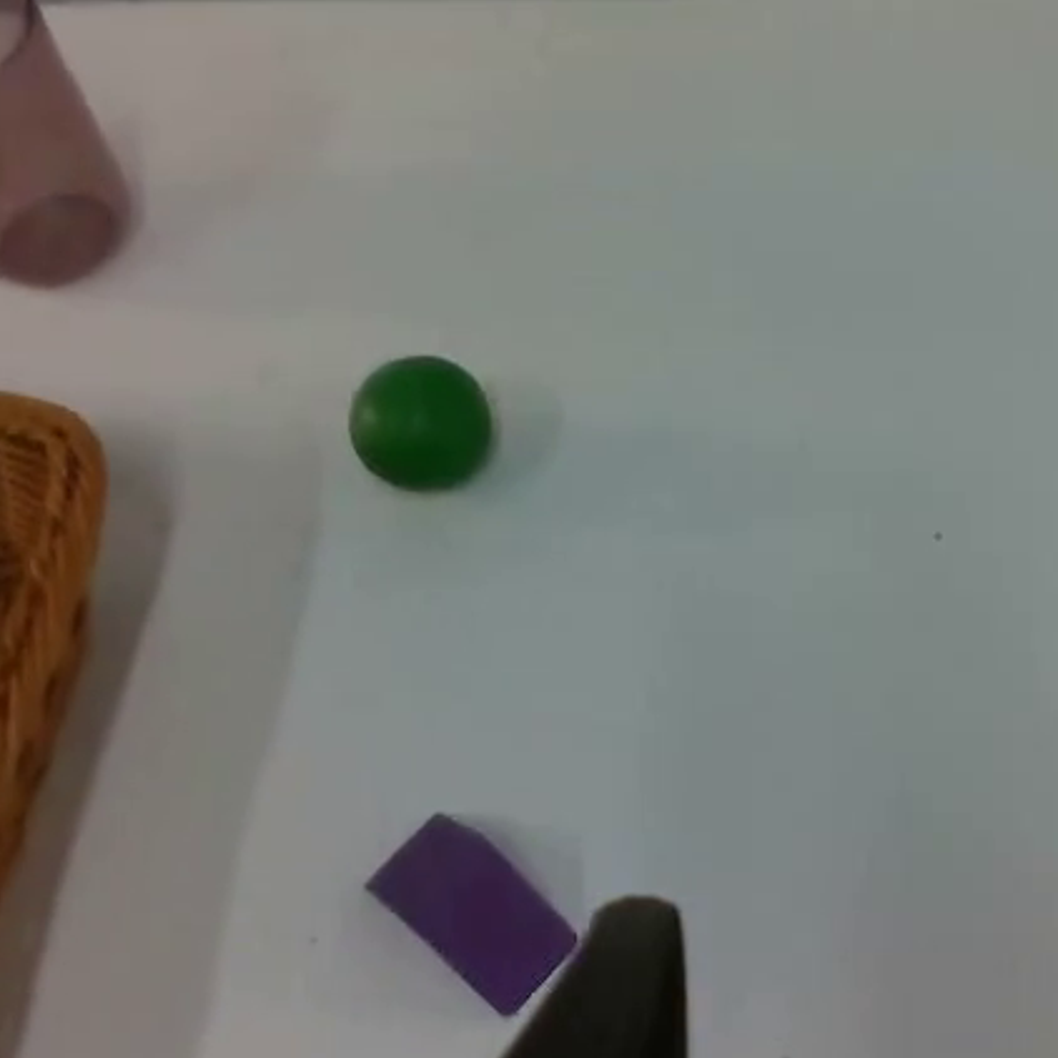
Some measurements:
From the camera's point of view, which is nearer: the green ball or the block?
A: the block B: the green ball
A: the block

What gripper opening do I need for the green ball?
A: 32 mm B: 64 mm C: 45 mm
C: 45 mm

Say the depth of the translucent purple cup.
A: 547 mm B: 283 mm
A: 547 mm

